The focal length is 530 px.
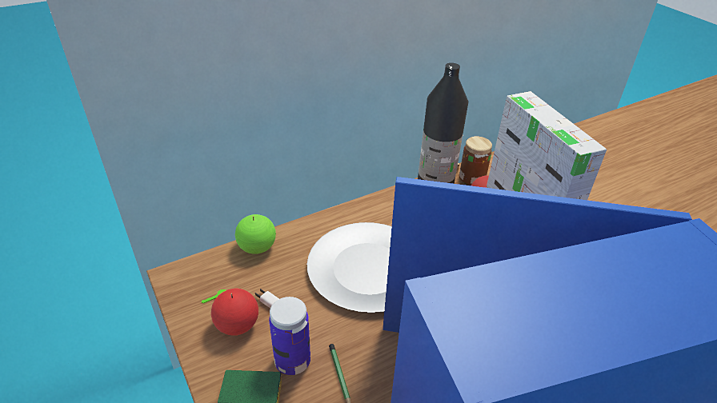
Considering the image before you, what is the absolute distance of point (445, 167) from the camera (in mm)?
1200

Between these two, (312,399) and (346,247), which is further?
(346,247)

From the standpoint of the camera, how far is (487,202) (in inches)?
29.00

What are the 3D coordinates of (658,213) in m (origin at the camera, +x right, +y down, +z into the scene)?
(0.395, 0.016, 0.703)

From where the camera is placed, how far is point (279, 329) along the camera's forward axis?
0.809 m

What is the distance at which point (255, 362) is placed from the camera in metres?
0.900

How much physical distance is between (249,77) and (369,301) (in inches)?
26.26

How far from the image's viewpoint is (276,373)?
85.4cm

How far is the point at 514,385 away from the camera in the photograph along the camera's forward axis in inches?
19.80

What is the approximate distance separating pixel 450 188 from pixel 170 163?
2.860ft

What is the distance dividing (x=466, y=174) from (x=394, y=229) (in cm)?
52.8

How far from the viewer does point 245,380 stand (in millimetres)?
843

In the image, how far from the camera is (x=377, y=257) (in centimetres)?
109.3

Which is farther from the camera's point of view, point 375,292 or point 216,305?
point 375,292

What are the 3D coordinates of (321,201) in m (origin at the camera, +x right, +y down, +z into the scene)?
(-0.119, -0.001, 1.710)

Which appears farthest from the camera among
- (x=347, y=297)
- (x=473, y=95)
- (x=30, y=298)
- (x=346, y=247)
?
(x=30, y=298)

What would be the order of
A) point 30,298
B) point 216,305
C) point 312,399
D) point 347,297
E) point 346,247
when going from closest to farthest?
1. point 312,399
2. point 216,305
3. point 347,297
4. point 346,247
5. point 30,298

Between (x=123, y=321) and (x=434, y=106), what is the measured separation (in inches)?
58.00

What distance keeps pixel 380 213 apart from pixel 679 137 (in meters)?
0.912

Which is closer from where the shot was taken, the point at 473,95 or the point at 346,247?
the point at 346,247

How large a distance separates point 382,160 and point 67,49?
958 millimetres

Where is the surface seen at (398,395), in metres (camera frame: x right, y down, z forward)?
(0.053, 0.261, 0.719)

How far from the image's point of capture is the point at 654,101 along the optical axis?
5.387 feet
